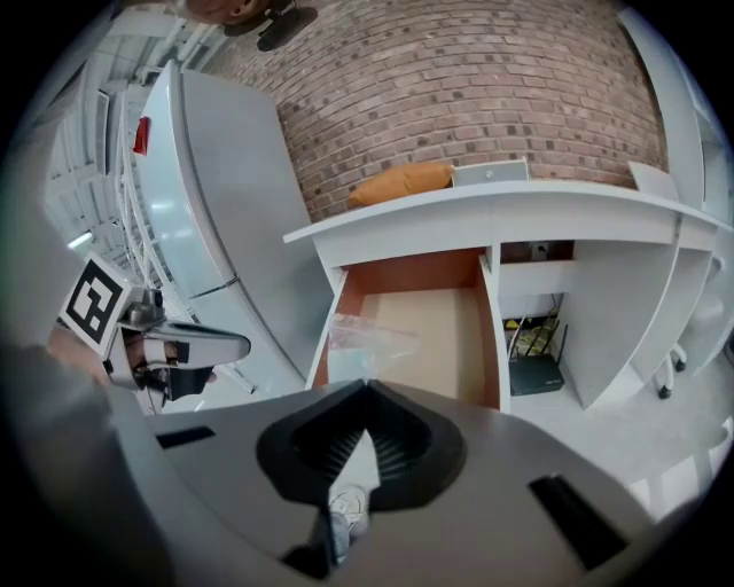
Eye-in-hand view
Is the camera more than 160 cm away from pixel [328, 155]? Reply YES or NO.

NO

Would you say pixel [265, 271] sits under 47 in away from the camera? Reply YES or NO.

YES

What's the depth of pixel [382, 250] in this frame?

Somewhere near 29.7 cm.

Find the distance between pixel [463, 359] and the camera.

29.6 cm.

